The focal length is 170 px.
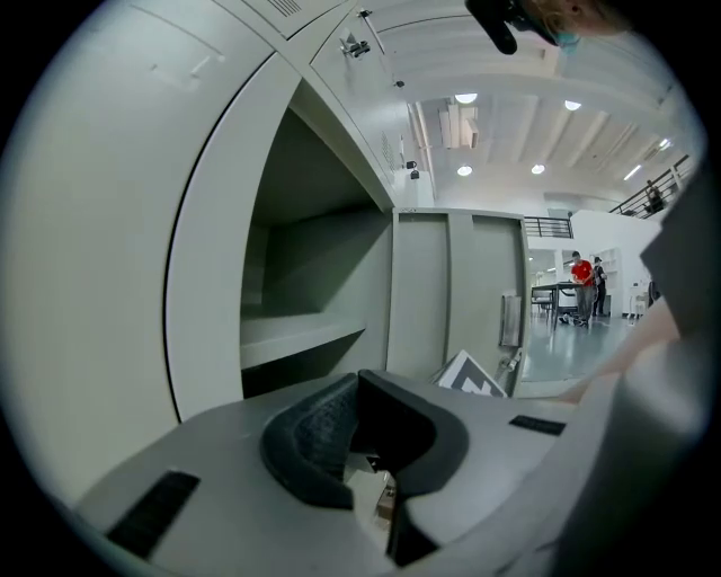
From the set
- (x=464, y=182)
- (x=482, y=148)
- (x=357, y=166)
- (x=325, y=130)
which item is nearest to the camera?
(x=325, y=130)

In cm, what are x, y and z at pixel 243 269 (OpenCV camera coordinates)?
(-31.9, -4.6, 41.4)

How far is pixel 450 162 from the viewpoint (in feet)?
15.190

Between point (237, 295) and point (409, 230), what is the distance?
281mm

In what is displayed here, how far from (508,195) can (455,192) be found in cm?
203.2

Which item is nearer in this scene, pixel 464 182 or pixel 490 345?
pixel 490 345

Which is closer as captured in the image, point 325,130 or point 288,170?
point 325,130

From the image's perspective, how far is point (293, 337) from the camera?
15.6cm

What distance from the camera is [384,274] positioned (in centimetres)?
30.7

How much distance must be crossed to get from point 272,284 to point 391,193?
14.96 inches

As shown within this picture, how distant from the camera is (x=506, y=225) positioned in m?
0.243

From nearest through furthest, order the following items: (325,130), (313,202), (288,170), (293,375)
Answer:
(325,130), (288,170), (313,202), (293,375)

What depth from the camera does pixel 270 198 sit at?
29.3cm

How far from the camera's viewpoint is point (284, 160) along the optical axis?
7.37 inches

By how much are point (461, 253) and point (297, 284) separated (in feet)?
1.159

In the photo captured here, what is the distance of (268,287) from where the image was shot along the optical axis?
1.475ft

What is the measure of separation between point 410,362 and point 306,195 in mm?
357

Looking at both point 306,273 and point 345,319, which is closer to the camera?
point 345,319

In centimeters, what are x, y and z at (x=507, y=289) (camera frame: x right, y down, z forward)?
(26.1, 0.4, 24.6)

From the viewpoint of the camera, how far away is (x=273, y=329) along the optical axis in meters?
0.176

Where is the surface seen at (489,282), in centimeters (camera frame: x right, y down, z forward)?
(22.4, -0.7, 25.2)

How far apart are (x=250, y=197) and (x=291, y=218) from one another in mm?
366

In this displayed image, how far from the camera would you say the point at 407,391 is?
0.076m
